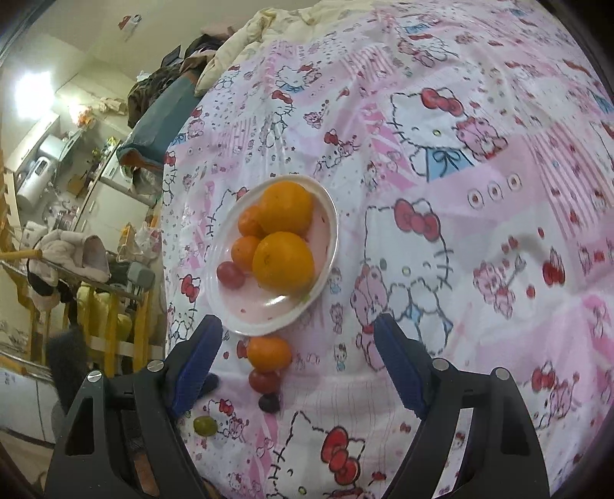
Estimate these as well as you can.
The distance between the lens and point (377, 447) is 0.13 m.
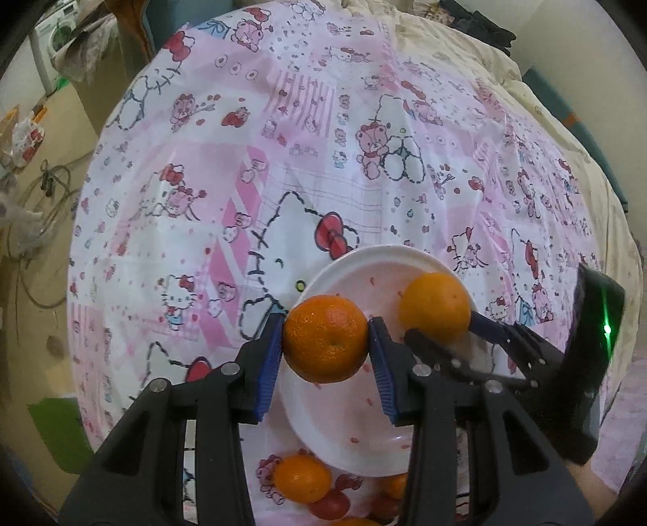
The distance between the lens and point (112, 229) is 0.17 m.
